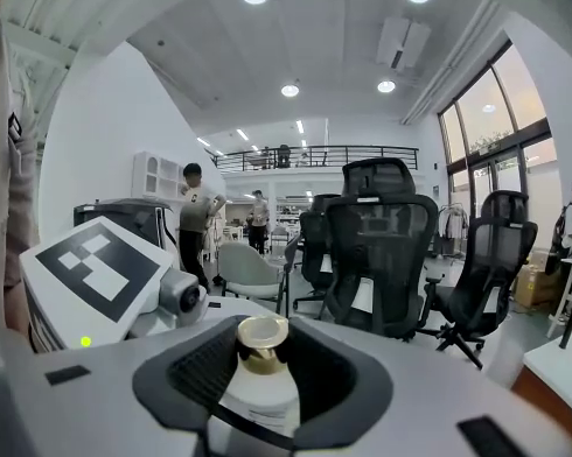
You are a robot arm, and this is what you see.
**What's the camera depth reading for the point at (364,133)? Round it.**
5.2 metres

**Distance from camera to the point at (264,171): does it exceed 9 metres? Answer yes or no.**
no

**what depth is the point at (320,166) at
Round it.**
5.6 metres

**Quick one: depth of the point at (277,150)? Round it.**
5.8 metres

